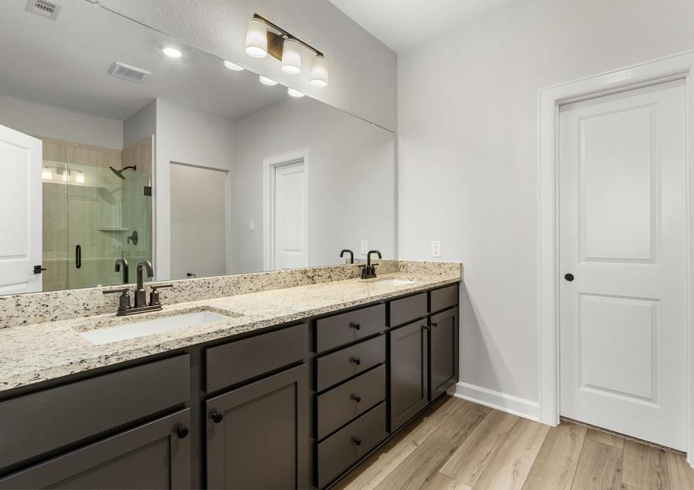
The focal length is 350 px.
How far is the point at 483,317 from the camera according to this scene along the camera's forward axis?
2.49m

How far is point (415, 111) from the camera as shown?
2.82 m

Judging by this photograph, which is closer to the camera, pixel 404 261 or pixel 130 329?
pixel 130 329

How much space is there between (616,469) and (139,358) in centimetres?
225

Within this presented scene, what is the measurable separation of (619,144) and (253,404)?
237 cm

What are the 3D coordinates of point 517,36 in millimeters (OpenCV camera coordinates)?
(1142, -1394, 2320)

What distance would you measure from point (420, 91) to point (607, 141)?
135cm

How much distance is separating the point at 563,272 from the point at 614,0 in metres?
1.59

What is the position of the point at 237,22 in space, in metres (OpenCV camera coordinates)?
(-0.56, -1.14, 1.78)

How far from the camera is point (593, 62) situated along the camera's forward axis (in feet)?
6.70

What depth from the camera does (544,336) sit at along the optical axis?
87.3 inches

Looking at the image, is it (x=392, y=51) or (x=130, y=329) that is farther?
(x=392, y=51)

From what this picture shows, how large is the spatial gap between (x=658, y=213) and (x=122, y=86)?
8.98 ft

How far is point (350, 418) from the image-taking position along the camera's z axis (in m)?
1.62

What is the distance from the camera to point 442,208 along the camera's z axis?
8.73ft

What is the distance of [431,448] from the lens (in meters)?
1.94

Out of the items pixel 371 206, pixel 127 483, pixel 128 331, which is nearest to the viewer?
pixel 127 483

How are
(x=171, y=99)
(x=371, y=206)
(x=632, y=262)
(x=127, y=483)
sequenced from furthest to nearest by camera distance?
(x=371, y=206) > (x=632, y=262) > (x=171, y=99) > (x=127, y=483)

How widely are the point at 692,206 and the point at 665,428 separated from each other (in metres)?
1.21

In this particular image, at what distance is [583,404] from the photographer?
216cm

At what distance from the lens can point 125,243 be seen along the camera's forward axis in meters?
1.43

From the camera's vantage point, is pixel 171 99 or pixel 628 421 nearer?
pixel 171 99

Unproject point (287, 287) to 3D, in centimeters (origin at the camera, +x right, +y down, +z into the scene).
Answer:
(-36, 26, 209)
